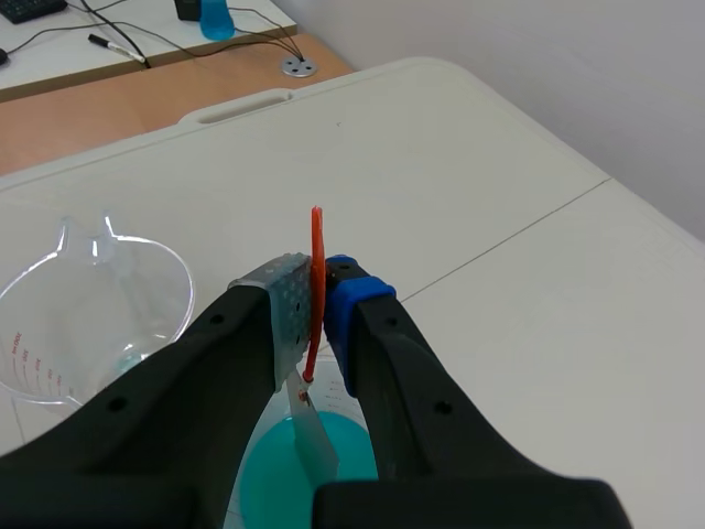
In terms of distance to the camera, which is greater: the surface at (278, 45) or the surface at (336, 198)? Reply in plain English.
The surface at (278, 45) is further away.

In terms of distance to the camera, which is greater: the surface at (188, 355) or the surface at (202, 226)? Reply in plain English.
The surface at (202, 226) is further away.

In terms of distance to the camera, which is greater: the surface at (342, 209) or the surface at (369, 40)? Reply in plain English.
The surface at (369, 40) is further away.

